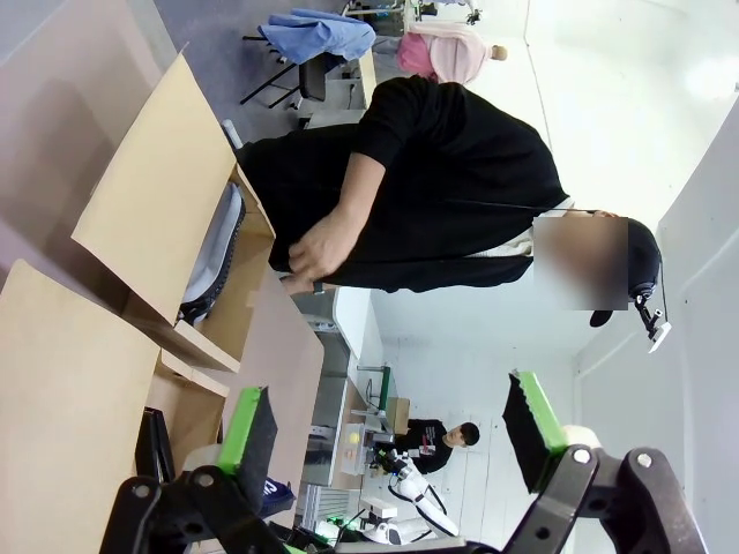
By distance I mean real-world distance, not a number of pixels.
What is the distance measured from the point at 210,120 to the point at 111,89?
0.129 meters

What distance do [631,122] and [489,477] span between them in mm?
3268

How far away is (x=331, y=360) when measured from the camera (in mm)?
2253

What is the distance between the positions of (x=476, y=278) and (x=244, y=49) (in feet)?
5.914

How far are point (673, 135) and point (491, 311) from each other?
2.217m

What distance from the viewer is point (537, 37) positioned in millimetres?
2929

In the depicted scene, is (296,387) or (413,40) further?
(413,40)

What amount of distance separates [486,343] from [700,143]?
2727 mm

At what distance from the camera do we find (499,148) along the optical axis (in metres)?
0.707

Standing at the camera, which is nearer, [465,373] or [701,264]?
[701,264]

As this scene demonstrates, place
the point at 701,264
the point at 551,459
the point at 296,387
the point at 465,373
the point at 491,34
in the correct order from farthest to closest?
the point at 465,373 > the point at 491,34 > the point at 701,264 > the point at 296,387 > the point at 551,459

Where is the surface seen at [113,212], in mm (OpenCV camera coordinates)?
(-218, -60, 307)

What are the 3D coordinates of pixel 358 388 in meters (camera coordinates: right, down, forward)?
(-0.061, 0.590, 2.297)

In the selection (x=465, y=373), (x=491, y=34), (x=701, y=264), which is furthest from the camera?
(x=465, y=373)

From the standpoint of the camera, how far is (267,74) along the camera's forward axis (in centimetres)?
217.5

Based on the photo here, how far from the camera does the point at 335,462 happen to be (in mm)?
1963

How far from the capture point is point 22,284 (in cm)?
23.0

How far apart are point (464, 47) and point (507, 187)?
1.816 meters

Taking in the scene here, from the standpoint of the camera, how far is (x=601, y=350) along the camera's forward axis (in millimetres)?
3359

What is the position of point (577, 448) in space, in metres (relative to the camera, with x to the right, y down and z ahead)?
(0.054, 0.043, 0.093)

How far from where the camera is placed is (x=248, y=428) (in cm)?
11.1

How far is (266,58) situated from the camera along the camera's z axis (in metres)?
2.123

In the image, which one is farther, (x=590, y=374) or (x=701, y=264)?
(x=590, y=374)
